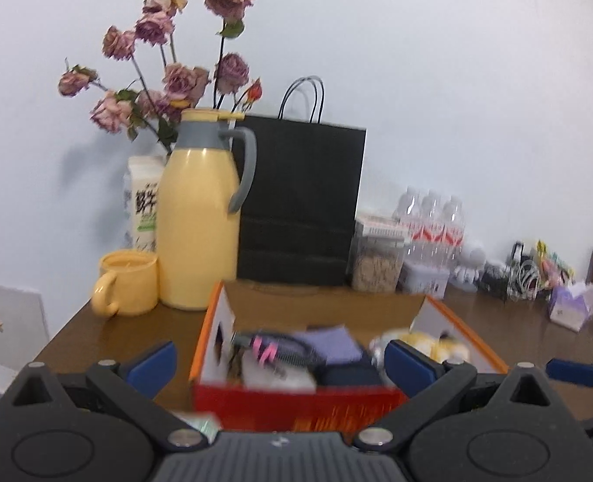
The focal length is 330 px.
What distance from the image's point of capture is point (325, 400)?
0.246 metres

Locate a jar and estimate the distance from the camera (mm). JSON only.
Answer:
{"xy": [378, 259], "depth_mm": 648}

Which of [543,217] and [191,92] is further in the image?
[543,217]

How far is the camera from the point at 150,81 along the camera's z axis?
629mm

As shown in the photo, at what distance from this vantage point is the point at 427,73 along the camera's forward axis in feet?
2.228

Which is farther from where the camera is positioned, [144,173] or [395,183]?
[395,183]

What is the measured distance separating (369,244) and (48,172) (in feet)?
2.626

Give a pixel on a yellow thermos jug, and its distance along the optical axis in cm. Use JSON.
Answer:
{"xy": [199, 229], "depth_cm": 46.9}

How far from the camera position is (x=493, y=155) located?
0.745 metres

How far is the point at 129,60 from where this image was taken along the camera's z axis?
23.90 inches

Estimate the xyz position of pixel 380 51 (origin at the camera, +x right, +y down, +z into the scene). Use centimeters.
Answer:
(20.1, -44.9, 65.8)

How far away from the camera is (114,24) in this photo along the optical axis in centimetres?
57.4

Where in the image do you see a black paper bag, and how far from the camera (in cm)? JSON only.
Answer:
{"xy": [301, 203], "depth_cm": 62.5}

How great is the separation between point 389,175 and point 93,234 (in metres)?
0.735

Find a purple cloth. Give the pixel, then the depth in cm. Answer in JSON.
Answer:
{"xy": [334, 344], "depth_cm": 38.7}

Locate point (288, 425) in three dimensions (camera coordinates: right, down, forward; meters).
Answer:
(-0.006, 0.161, 0.252)

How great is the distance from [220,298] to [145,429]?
365 millimetres

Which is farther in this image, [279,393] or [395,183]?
[395,183]

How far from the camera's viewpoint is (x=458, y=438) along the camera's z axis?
0.173 ft

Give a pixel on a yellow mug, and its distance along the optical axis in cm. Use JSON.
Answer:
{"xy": [127, 283], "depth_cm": 43.1}

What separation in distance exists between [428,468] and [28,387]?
104 mm

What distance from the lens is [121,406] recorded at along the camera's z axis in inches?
2.52
